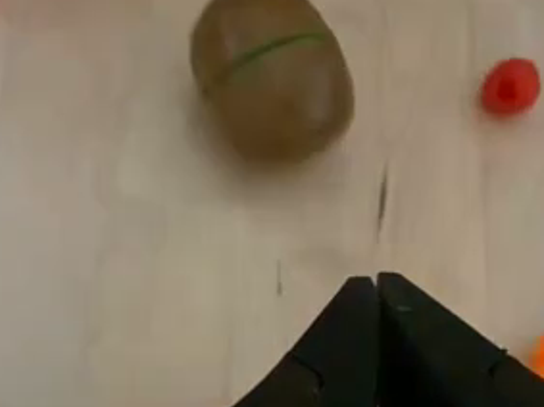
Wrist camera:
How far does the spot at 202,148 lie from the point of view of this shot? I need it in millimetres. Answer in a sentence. The spot at 202,148 is at a depth of 229 mm.
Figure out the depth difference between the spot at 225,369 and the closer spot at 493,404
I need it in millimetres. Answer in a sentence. The depth of the spot at 225,369 exceeds that of the spot at 493,404 by 138 mm.
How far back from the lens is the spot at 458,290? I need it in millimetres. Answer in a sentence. Relative to the camera, the spot at 458,290 sits at a depth of 228 mm.
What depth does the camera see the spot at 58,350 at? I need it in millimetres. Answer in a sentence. From where the picture was taken, the spot at 58,350 is about 193 mm away.
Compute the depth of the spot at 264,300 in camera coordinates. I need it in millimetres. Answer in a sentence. From where the picture was taken, the spot at 264,300 is about 212 mm away.
